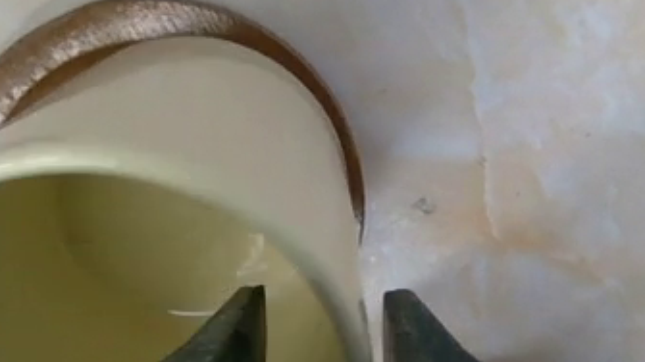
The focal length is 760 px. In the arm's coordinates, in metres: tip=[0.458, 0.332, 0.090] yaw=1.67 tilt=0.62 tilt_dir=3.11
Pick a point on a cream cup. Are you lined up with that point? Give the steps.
Cream cup: pixel (191, 131)
Where the gripper would land if it went straight down: (325, 287)
Gap right in the image ≈ -0.024 m
Gap up in the image ≈ 0.036 m
Image right, in the arm's axes = (cos(yaw), sin(yaw)) = (cos(1.67), sin(1.67)) = (-0.099, 0.995)
Image up, in the arm's axes = (-sin(yaw), cos(yaw)) = (-0.995, -0.099)
Move = gap right × image right + gap up × image up = -0.024 × (-0.099, 0.995) + 0.036 × (-0.995, -0.099) = (-0.033, -0.027) m
Goal = tip + move = (0.458, 0.332) + (-0.033, -0.027) = (0.425, 0.305) m
Distance to move = √((-0.033)² + (-0.027)²) = 0.043 m
Lined up (within 0.02 m)? 0.043 ≥ 0.02, so no
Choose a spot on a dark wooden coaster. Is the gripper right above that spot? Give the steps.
Dark wooden coaster: pixel (114, 22)
Where the gripper would land if it went straight down: (325, 287)
Gap right in the image ≈ -0.048 m
Gap up in the image ≈ 0.048 m
Image right, in the arm's axes = (cos(yaw), sin(yaw)) = (cos(1.67), sin(1.67)) = (-0.099, 0.995)
Image up, in the arm's axes = (-sin(yaw), cos(yaw)) = (-0.995, -0.099)
Move = gap right × image right + gap up × image up = -0.048 × (-0.099, 0.995) + 0.048 × (-0.995, -0.099) = (-0.043, -0.053) m
Goal = tip + move = (0.458, 0.332) + (-0.043, -0.053) = (0.415, 0.279) m
Distance to move = √((-0.043)² + (-0.053)²) = 0.068 m
Lined up (within 0.02 m)? 0.068 ≥ 0.02, so no
